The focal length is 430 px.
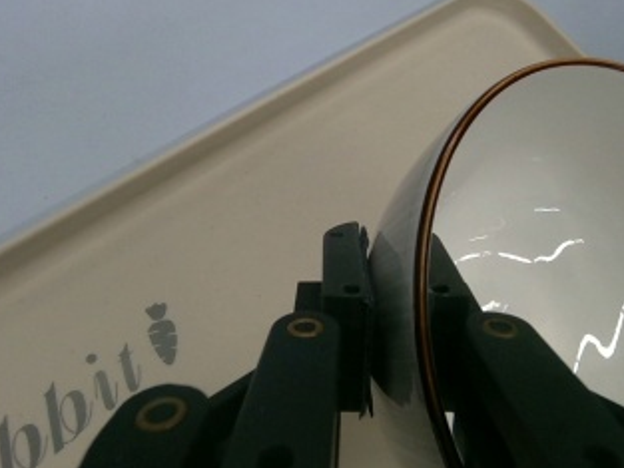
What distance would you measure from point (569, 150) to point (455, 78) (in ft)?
0.426

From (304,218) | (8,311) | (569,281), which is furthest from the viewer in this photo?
(304,218)

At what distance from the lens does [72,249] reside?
14.2 cm

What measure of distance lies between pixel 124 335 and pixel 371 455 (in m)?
0.088

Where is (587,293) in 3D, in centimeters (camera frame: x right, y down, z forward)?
(7.2, 1.6, 11.0)

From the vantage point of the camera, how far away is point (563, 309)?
0.368ft

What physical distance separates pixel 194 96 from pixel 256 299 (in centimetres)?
8.7

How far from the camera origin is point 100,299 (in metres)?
0.140

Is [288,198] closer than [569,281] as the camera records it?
No

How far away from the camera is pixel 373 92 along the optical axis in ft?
0.648

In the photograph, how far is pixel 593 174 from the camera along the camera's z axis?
0.101 metres

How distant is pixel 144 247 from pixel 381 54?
136mm

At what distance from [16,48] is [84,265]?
92mm

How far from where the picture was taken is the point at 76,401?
0.129 meters

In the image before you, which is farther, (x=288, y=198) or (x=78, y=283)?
(x=288, y=198)

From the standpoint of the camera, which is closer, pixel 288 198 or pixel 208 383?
pixel 208 383

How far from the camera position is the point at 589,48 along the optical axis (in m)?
0.252

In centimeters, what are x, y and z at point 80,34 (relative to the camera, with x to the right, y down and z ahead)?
(-9.2, -8.0, 17.5)

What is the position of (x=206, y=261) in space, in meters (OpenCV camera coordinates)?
(-0.037, 0.010, 0.152)

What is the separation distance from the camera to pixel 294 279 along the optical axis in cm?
15.7

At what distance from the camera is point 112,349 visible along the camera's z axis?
136 mm

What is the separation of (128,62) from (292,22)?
0.077 meters

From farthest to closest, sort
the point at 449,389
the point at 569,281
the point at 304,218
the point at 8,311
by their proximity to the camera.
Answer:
the point at 304,218
the point at 8,311
the point at 569,281
the point at 449,389
